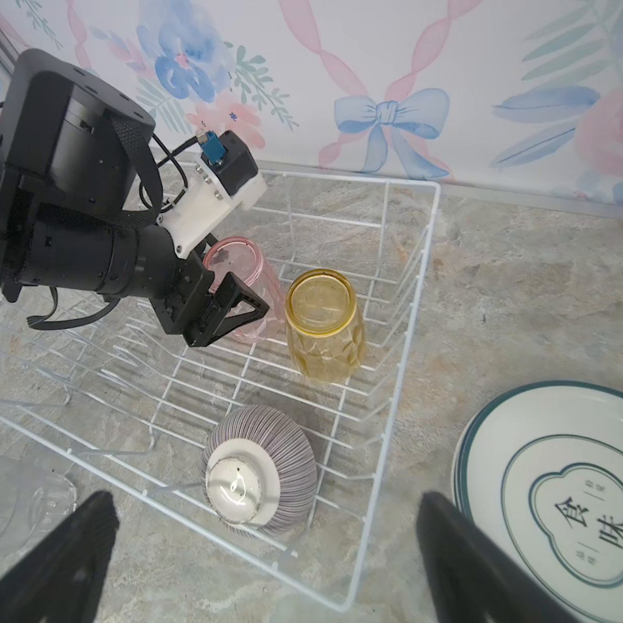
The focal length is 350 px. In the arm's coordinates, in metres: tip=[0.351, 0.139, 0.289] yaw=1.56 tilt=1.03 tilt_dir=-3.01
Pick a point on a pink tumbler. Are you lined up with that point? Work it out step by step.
Pink tumbler: pixel (235, 256)
Spot straight below the gripper: (330, 529)
Offset right in the picture ≈ -0.064 m
Offset up in the picture ≈ 0.222 m
Picture right, in the arm's axes = (cos(yaw), sin(yaw)) = (cos(1.56), sin(1.56)) = (0.011, 1.000)
Picture up, in the arm's axes = (-sin(yaw), cos(yaw)) = (-1.000, 0.011)
Move = offset right × picture right + offset up × picture up = -0.064 × (0.011, 1.000) + 0.222 × (-1.000, 0.011) = (-0.223, -0.062) m
New position = tip + move = (0.351, 0.139) + (-0.223, -0.062) = (0.128, 0.077) m
Length of the move = √((-0.223)² + (-0.062)²) = 0.231 m
Lined up (within 0.02 m)? 0.231 ≥ 0.02, so no
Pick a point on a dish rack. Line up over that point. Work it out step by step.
Dish rack: pixel (107, 390)
Spot straight below the gripper: (330, 529)
Offset right in the picture ≈ -0.271 m
Offset up in the picture ≈ 0.150 m
Picture right, in the arm's axes = (cos(yaw), sin(yaw)) = (cos(1.56), sin(1.56)) = (0.011, 1.000)
Picture up, in the arm's axes = (-sin(yaw), cos(yaw)) = (-1.000, 0.011)
Move = offset right × picture right + offset up × picture up = -0.271 × (0.011, 1.000) + 0.150 × (-1.000, 0.011) = (-0.153, -0.269) m
New position = tip + move = (0.351, 0.139) + (-0.153, -0.269) = (0.198, -0.130) m
Length of the move = √((-0.153)² + (-0.269)²) = 0.309 m
Lined up to begin with (within 0.02 m)? 0.309 ≥ 0.02, so no
